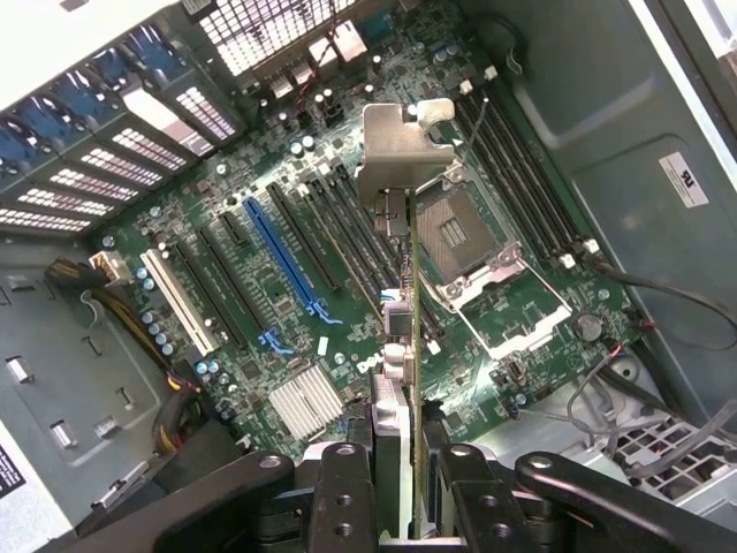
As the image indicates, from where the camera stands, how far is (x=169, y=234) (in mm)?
334

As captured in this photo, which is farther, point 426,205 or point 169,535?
point 426,205

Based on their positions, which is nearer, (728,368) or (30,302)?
(30,302)

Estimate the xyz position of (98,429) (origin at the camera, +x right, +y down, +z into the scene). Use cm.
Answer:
(-14.7, 8.0, 24.6)

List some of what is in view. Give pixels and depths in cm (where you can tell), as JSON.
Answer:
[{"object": "gpu", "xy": [402, 381]}, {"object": "motherboard", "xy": [289, 347], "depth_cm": 33.8}, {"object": "CPU socket", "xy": [461, 242], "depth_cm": 33.5}]

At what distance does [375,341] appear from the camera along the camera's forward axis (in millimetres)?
339

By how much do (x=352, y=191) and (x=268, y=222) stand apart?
0.066 m

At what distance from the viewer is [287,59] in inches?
12.06

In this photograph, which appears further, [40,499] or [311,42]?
[311,42]

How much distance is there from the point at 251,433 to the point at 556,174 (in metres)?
0.300

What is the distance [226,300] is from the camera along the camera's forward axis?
0.336 meters

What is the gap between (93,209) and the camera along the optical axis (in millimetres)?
304

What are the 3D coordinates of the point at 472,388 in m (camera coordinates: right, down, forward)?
(0.079, 0.080, 0.341)

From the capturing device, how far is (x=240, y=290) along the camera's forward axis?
13.14 inches

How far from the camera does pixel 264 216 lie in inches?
13.00

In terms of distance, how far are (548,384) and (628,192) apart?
14.9 centimetres

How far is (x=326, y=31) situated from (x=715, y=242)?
0.264 meters

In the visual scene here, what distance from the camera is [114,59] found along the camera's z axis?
0.212 meters
